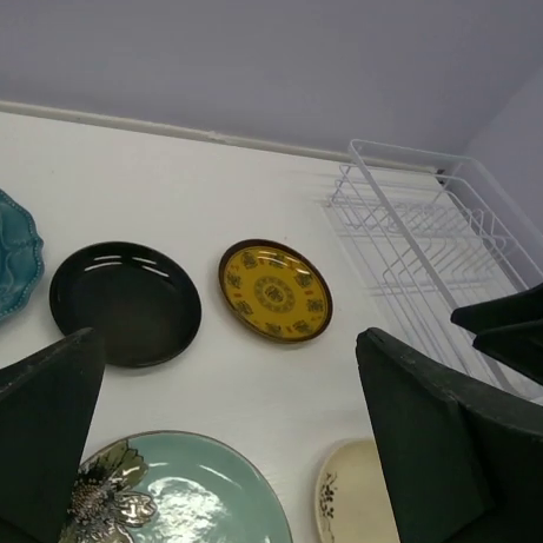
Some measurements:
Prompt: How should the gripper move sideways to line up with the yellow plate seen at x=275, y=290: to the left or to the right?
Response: right

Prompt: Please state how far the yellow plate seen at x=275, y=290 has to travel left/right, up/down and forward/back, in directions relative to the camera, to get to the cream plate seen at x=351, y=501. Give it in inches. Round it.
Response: right: 3 inches, then down: 8 inches, then back: 5 inches

